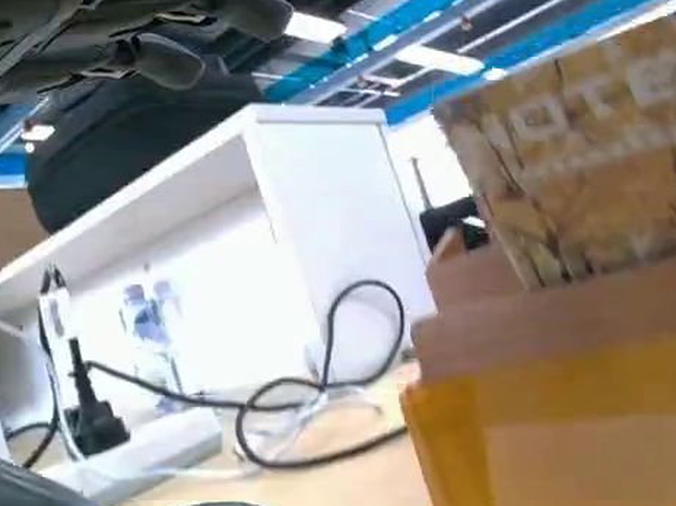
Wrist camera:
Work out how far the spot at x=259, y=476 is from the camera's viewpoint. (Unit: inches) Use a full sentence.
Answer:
The distance from the camera to the spot at x=259, y=476 is 12.3 inches.
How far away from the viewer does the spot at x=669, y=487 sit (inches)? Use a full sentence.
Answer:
The z-distance from the camera to the spot at x=669, y=487 is 5.0 inches.
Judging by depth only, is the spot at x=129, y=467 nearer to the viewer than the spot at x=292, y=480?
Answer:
Nope.
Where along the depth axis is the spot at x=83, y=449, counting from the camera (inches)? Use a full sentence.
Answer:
The spot at x=83, y=449 sits 14.8 inches from the camera.
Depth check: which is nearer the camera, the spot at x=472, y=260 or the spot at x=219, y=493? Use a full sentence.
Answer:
Out of the spot at x=472, y=260 and the spot at x=219, y=493, closest to the camera is the spot at x=472, y=260.
